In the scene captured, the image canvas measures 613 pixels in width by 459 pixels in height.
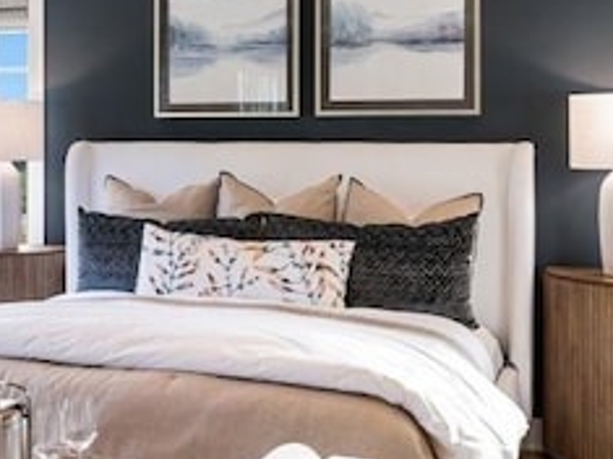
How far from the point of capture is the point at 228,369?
2775 mm

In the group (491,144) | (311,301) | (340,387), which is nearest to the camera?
(340,387)

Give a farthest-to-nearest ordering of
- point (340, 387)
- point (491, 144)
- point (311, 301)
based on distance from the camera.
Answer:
point (491, 144) > point (311, 301) > point (340, 387)

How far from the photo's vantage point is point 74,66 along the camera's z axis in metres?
5.19

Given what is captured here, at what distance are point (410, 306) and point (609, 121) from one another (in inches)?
41.3

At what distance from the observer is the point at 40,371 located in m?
2.89

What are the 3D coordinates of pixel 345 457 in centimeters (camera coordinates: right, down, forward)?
(9, 52, 248)

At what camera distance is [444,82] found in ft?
15.3

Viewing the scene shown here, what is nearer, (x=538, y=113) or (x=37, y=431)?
(x=37, y=431)

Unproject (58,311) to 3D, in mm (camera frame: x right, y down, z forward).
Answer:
(-792, 262, 3348)

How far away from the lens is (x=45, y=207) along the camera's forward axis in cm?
522

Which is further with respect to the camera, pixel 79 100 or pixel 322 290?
pixel 79 100

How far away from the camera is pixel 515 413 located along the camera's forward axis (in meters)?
3.24

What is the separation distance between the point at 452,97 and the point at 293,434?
2.41m

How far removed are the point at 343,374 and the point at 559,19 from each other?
243cm

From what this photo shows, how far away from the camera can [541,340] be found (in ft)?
14.9

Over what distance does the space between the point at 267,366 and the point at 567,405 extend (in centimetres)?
191

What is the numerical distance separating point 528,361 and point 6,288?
2.29m

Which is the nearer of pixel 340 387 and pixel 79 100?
pixel 340 387

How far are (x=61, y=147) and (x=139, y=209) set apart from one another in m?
0.81

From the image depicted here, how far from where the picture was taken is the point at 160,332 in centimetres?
301

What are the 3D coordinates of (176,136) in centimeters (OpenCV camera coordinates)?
(-63, -44, 506)

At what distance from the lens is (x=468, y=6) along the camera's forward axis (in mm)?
4621
